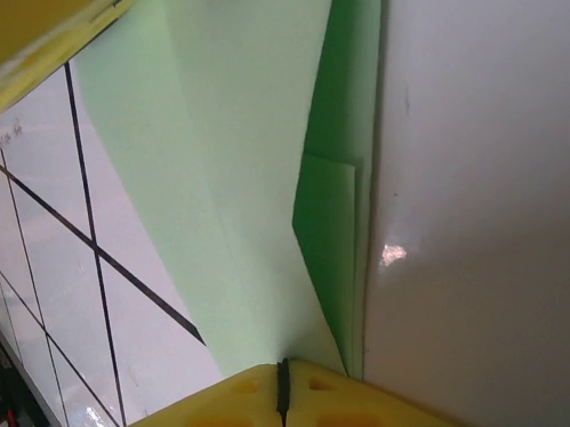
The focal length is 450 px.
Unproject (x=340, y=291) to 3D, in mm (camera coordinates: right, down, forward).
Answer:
(10, 14, 78)

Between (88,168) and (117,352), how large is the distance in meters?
0.078

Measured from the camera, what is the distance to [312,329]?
0.086m

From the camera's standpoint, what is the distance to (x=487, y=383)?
0.207 feet

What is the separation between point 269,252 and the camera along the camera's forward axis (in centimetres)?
8.9

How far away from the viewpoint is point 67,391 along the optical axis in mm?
268

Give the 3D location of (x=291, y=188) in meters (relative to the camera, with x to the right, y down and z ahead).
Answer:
(0.001, -0.004, 0.080)

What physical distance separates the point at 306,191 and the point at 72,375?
0.228 m

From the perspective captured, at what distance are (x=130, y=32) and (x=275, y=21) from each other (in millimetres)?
46

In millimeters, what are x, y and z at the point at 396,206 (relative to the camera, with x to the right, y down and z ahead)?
(16, -1, 66)

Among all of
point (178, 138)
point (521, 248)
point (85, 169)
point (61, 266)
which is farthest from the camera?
point (61, 266)

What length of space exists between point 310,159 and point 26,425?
442mm

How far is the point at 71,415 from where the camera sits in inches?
11.03

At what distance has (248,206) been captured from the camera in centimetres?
8.9

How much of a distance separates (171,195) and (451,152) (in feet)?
0.233

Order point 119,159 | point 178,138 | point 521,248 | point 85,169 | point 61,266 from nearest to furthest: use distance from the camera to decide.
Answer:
point 521,248 < point 178,138 < point 119,159 < point 85,169 < point 61,266

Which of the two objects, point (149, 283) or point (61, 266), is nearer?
point (149, 283)

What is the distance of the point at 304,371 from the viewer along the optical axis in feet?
0.276

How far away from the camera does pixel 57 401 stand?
30.4 cm

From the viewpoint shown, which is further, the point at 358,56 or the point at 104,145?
the point at 104,145

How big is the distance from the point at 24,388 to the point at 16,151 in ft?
0.934

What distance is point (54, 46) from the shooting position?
0.053m

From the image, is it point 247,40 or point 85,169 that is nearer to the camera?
point 247,40
